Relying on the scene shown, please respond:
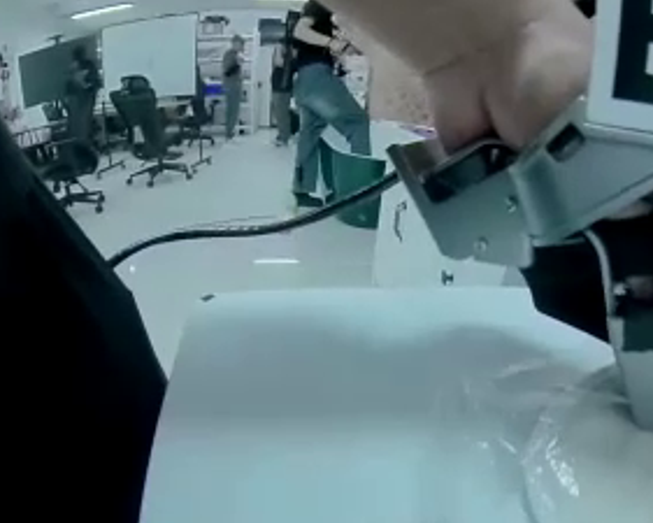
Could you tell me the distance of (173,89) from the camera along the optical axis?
12.555 feet

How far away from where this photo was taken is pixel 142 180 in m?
3.680

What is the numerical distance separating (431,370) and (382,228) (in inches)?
50.75

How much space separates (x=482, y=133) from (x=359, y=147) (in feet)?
7.979

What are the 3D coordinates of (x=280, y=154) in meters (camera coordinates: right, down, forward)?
(-0.553, -1.234, 4.277)

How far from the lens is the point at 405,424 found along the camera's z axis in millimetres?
141

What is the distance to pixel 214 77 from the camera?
447.6 cm

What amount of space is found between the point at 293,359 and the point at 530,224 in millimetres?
134

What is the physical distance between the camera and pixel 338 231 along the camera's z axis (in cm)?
244.3

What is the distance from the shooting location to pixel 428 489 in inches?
4.35

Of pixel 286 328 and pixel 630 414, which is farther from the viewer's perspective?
pixel 286 328

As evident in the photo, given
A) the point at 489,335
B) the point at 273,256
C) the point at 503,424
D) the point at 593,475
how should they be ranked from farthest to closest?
1. the point at 273,256
2. the point at 489,335
3. the point at 503,424
4. the point at 593,475

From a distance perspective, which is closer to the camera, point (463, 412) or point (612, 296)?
point (612, 296)

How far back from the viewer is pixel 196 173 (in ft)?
12.217

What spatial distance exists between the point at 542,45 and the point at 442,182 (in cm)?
6.6

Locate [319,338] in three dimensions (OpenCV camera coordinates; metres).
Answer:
(-0.005, 0.043, 0.201)

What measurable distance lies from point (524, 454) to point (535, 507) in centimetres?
2.8

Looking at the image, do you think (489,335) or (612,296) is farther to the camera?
(489,335)

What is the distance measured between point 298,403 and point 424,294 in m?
0.136

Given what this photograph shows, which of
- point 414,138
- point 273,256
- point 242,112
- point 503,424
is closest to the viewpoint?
point 503,424

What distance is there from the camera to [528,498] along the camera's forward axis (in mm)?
100

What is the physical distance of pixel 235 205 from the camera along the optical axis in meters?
2.863

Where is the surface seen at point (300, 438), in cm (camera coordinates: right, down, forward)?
(-1.4, 7.2, 13.7)
